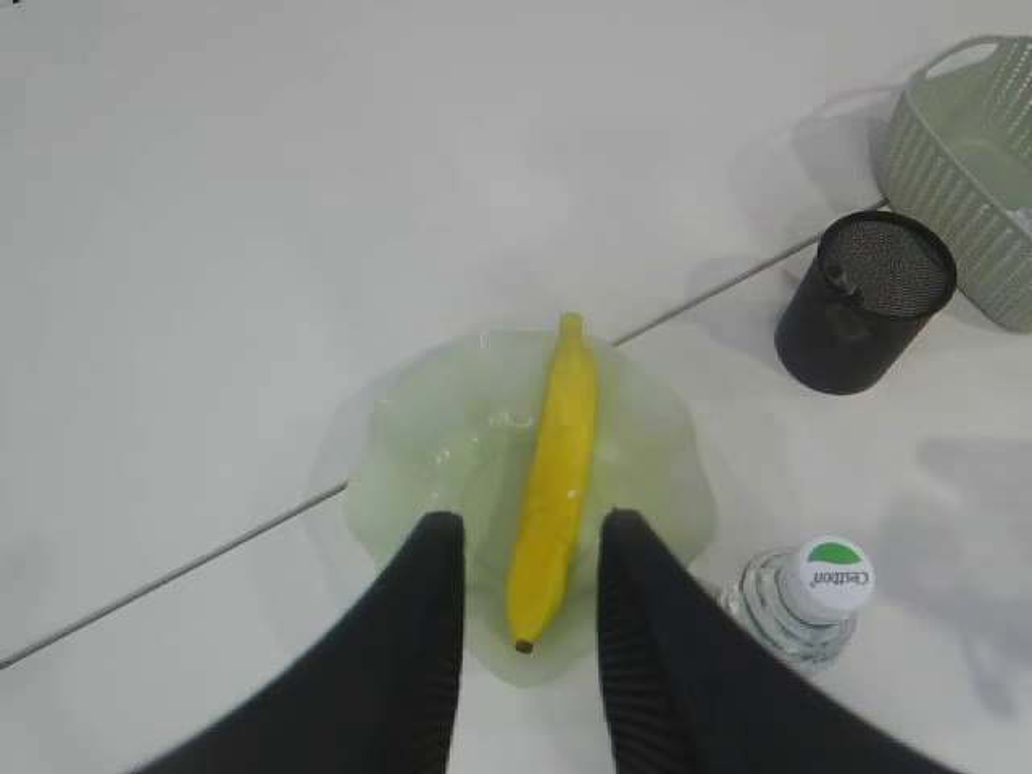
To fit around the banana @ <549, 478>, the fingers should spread 3.9 cm.
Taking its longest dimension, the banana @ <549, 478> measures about 19.0 cm.
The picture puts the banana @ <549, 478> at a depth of 49.7 cm.
